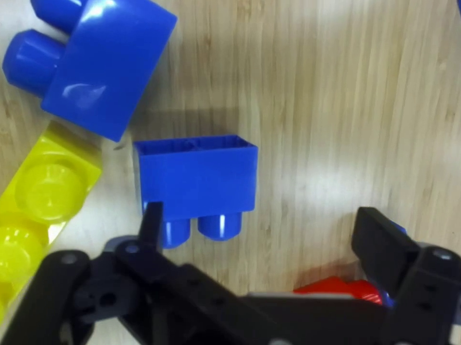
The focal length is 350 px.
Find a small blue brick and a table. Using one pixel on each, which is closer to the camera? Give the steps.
Small blue brick: at (198, 177), depth ≈ 17.6 cm
Table: at (323, 120), depth ≈ 22.6 cm
Comparison: 17.6 < 22.6
Closer: small blue brick
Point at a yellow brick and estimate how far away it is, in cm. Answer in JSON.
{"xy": [18, 230], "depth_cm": 14.6}
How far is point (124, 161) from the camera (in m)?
0.20
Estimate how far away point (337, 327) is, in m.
0.09
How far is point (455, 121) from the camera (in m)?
0.26
